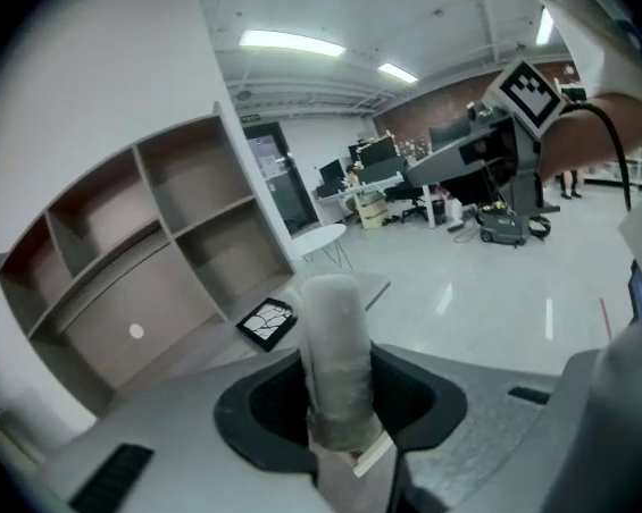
(1) Of the two, the spot at (420, 262) and the spot at (360, 400), which one is farther back?
Solution: the spot at (420, 262)
(2) Estimate the distance from the camera to the spot at (481, 244).
Solution: 1.26 metres
(3) The spot at (420, 262) is how far from the spot at (261, 191)?
Solution: 1.52 metres
(4) Can you measure the spot at (261, 110) to the spot at (259, 314)?
Solution: 3.82 metres
(5) Estimate how far the spot at (315, 162) lies from the spot at (481, 244) in the physical scene.
Solution: 3.70 metres
(6) Camera distance of the spot at (261, 110)?
Solution: 2.65 metres
(7) Can you tell how far the spot at (259, 314) is from the camera?
Solution: 0.39 metres
